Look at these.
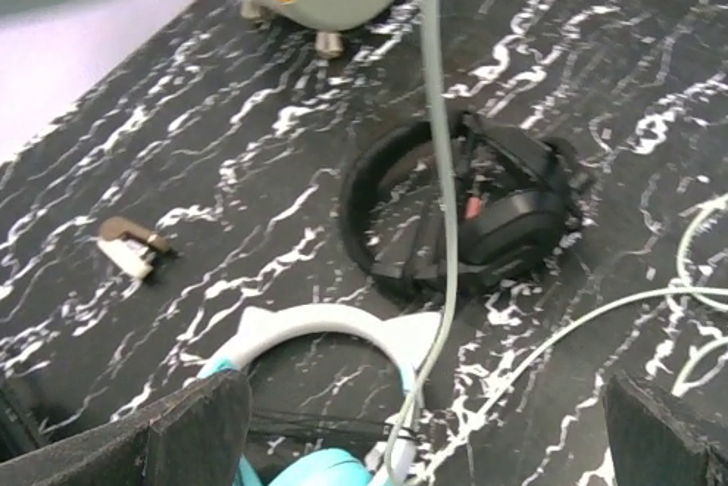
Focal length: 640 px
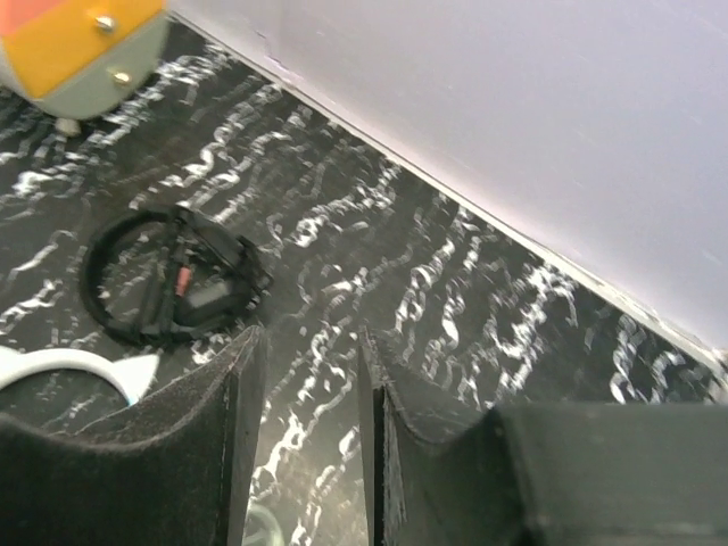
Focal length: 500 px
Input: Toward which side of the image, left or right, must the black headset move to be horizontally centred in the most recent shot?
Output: Right
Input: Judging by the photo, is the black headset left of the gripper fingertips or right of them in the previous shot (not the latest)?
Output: Right
